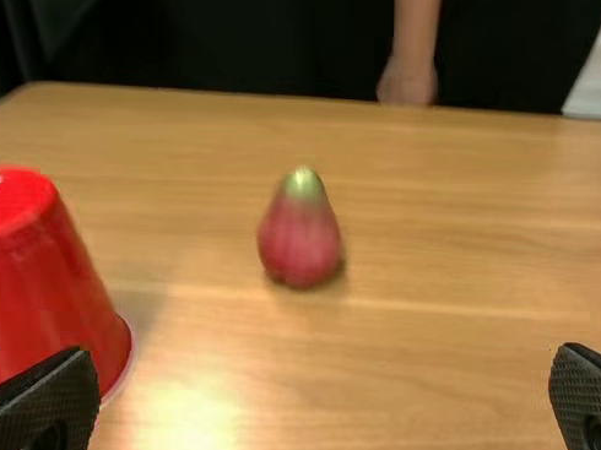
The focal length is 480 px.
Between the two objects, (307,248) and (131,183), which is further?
(131,183)

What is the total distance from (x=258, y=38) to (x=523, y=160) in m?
0.404

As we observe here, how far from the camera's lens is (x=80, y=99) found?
22.91 inches

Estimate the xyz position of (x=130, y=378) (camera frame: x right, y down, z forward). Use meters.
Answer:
(-0.096, 0.087, 0.277)

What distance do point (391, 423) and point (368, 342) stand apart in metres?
0.055

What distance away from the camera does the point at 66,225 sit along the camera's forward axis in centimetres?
23.3

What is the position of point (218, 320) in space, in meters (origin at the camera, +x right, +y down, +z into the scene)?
(-0.052, 0.061, 0.312)

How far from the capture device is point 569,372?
0.246 feet

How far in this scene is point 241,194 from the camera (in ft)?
1.407

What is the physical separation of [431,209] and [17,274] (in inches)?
12.50

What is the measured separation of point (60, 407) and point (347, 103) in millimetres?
566

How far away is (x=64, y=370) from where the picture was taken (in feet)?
0.248

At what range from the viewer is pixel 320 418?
259mm

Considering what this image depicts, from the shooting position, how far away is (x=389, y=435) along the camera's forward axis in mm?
251

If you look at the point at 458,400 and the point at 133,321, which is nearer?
the point at 458,400

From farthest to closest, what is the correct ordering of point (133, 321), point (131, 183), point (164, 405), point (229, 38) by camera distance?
1. point (229, 38)
2. point (131, 183)
3. point (133, 321)
4. point (164, 405)

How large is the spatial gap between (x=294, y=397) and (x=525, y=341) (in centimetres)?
15.3

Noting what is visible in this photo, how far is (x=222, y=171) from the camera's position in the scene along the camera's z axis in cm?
46.1

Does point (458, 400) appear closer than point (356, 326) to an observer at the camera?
Yes

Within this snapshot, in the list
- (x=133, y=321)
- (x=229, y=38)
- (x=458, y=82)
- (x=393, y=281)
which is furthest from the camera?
(x=229, y=38)

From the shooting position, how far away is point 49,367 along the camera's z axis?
7.6cm

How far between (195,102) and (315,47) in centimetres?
20.9

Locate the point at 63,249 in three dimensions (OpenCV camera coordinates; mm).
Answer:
(-110, 11, 227)
